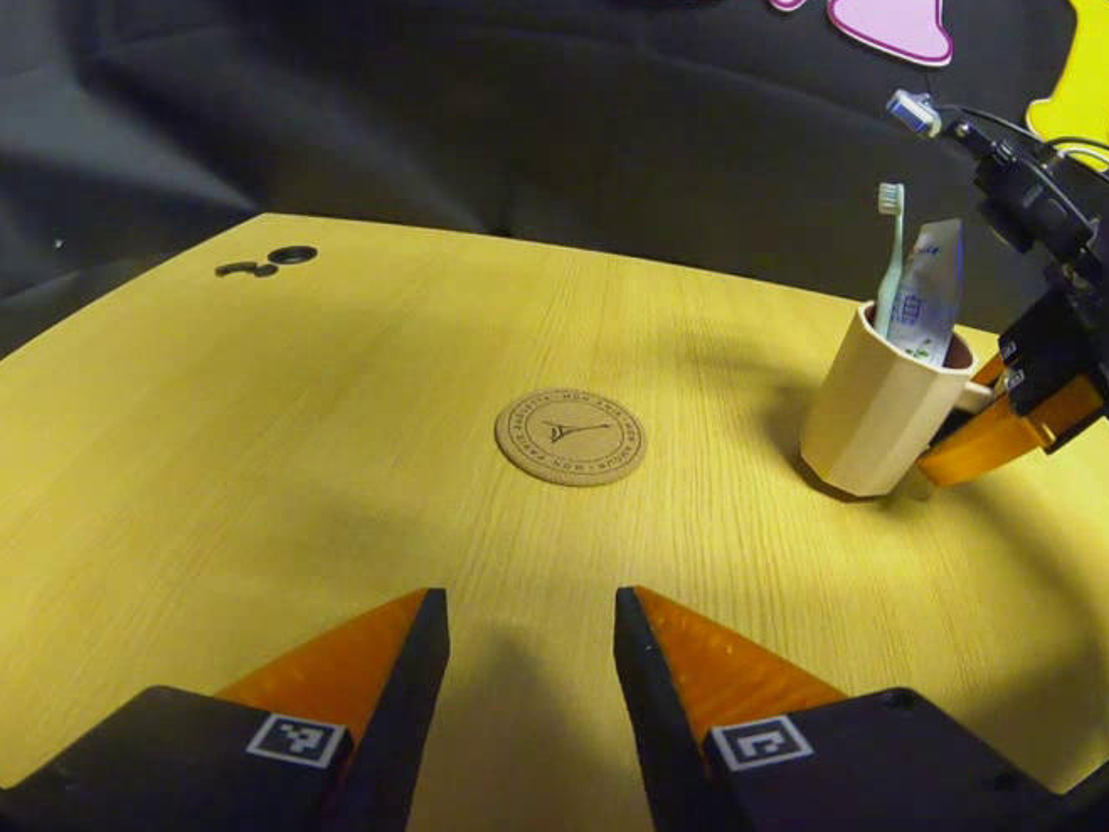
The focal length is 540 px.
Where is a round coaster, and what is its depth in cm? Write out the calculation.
Location: (571, 437)
Edges: (497, 437), (645, 437)
Size in the image = 645 - 497 = 148 px
True size ≈ 9.1 cm
Distance from the camera = focal length * true size / size in the image = 540 * 9.1 / 148 = 33.2 cm
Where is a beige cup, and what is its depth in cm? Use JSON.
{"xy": [884, 400], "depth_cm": 24.9}
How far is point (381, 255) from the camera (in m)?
0.539
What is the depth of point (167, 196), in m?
0.555
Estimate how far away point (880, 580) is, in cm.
22.7
